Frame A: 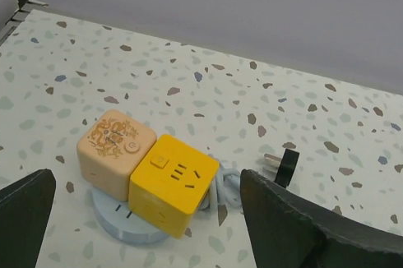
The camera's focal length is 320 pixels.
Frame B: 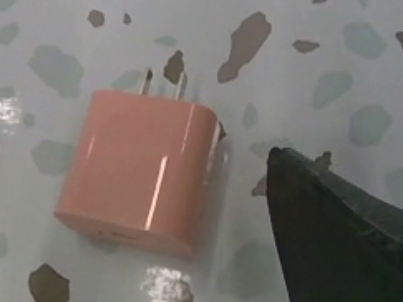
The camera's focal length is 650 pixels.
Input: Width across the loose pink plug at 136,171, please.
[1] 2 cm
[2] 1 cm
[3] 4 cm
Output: [3]
